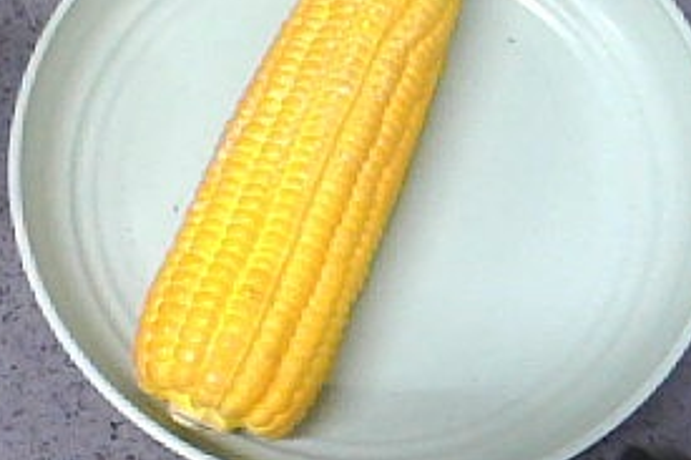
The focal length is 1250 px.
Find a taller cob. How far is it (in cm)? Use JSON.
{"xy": [267, 267], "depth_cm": 30.5}
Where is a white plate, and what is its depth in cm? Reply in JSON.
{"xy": [546, 272], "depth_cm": 35.0}
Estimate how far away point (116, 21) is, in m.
0.37
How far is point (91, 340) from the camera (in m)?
0.33
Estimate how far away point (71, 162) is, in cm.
35.7
